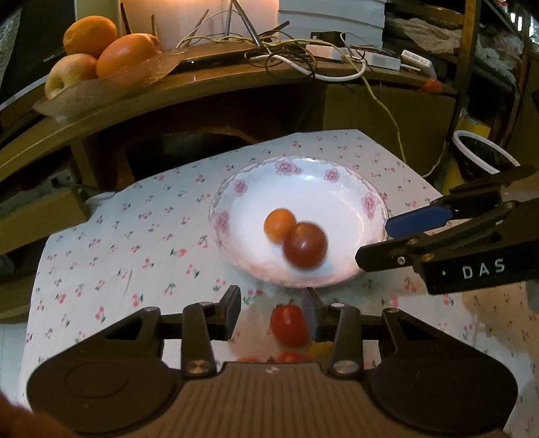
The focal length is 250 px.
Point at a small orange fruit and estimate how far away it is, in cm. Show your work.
Position in the image: (279, 225)
Endpoints: (268, 238), (288, 210)
Size in the image = √((288 − 268)² + (238 − 210)²) = 34 px
True size ≈ 3.4 cm
Depth = focal length × true size ÷ size in the image = 250 × 3.4 ÷ 34 = 25.0 cm
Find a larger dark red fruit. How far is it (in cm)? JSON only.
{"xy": [305, 250], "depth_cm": 20.6}
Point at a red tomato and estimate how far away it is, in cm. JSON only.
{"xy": [289, 325], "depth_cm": 17.7}
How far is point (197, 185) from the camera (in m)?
0.324
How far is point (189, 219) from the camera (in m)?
0.283
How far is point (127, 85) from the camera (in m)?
0.226
